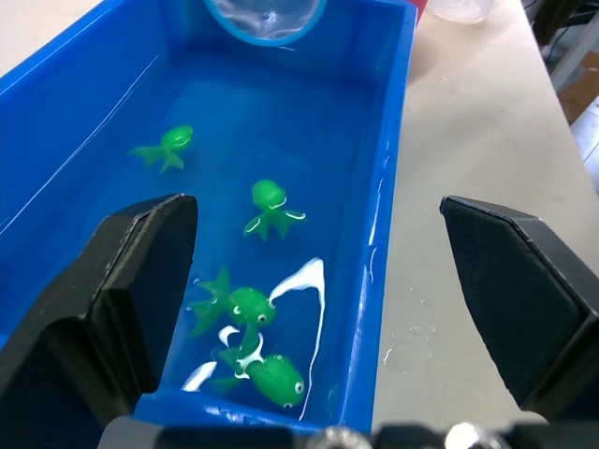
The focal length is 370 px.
1. The spot at [418, 82] — depth, in centimeters?
approximately 34.5 centimeters
2. The spot at [53, 83] — depth, in centimeters?
approximately 19.2 centimeters
3. The spot at [380, 125] — depth, in centimeters?
approximately 18.5 centimeters
4. The spot at [503, 315] — depth, in centimeters?
approximately 7.4 centimeters
5. The spot at [55, 183] — depth, in centimeters?
approximately 20.4 centimeters
6. The spot at [153, 354] — depth, in centimeters?
approximately 6.7 centimeters
7. does the camera sit more than 40 centimeters from the spot at [482, 142]
(yes/no)
no
